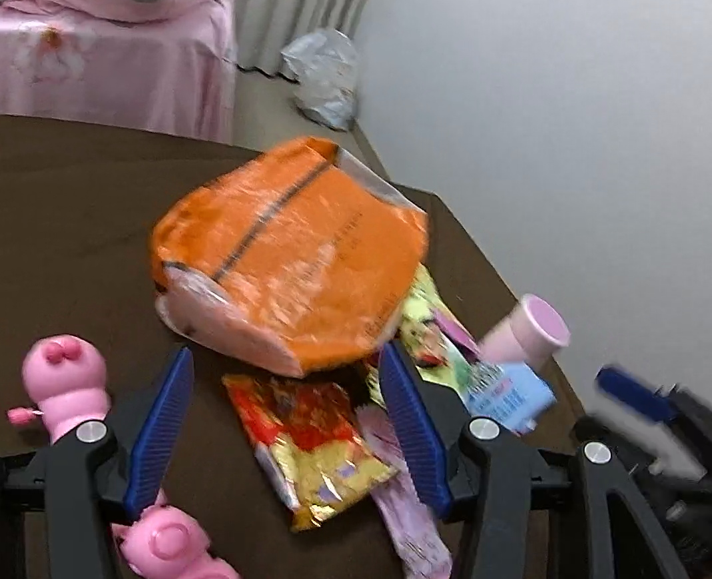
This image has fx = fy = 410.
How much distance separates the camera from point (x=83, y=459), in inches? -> 2.3 inches.
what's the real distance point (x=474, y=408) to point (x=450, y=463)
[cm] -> 17.4 centimeters.
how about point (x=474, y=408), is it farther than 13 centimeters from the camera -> Yes.
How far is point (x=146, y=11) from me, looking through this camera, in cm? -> 30.2 centimeters.
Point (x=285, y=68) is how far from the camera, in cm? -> 198.9 centimeters.
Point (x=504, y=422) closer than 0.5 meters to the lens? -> Yes.
